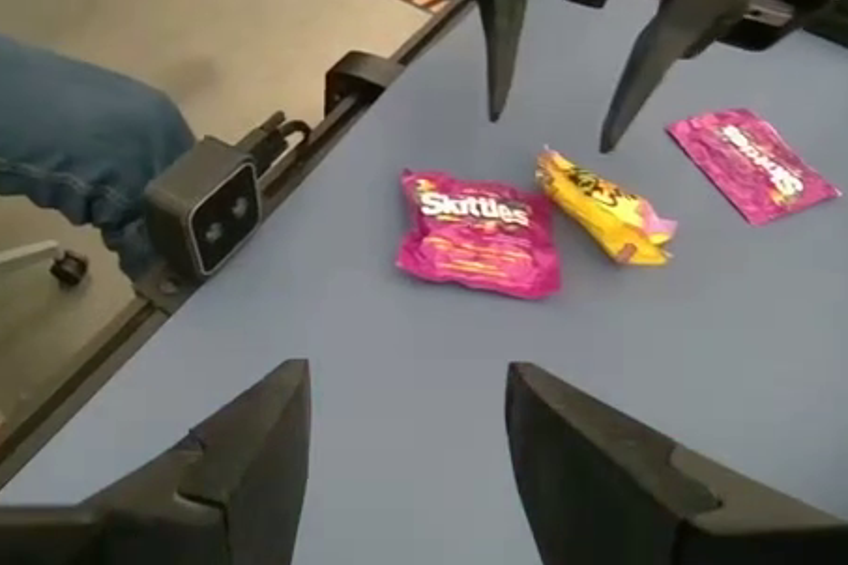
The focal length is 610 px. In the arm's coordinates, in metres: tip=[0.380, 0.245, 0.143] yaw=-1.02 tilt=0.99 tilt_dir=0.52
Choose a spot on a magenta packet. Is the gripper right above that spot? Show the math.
Magenta packet: at (759, 173)
Spot straight below the gripper: (364, 557)
Offset right in the image ≈ 0.235 m
Offset up in the image ≈ 0.214 m
Image right, in the arm's axes = (cos(yaw), sin(yaw)) = (cos(-1.02), sin(-1.02)) = (0.523, -0.852)
Image up, in the arm's axes = (-sin(yaw), cos(yaw)) = (0.852, 0.523)
Move = offset right × image right + offset up × image up = 0.235 × (0.523, -0.852) + 0.214 × (0.852, 0.523) = (0.305, -0.088) m
Target = tip + move = (0.380, 0.245) + (0.305, -0.088) = (0.685, 0.157) m
Length of the move = √(0.305² + (-0.088)²) = 0.317 m
Lined up (within 0.02 m)? 0.317 ≥ 0.02, so no
